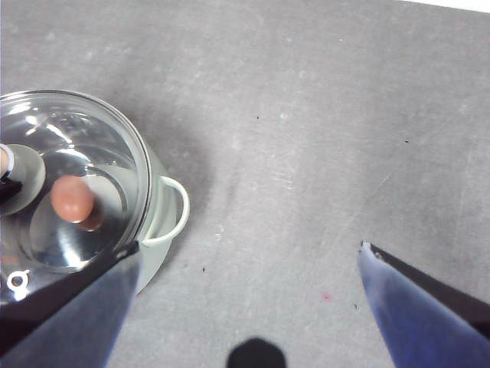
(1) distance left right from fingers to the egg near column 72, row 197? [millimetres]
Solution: Left by 197 millimetres.
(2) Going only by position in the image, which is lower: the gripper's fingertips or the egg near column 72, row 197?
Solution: The gripper's fingertips.
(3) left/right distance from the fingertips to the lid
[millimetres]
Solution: Left by 218 millimetres.
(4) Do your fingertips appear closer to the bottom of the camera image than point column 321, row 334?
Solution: No.
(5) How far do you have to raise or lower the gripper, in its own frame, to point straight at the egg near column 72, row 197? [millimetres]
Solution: Down by 81 millimetres.
